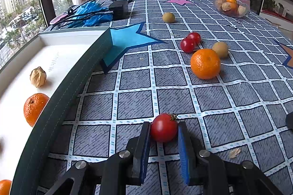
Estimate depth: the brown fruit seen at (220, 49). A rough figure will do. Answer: About 0.19 m.
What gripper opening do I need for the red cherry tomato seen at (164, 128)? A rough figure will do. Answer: My estimate is 0.02 m.
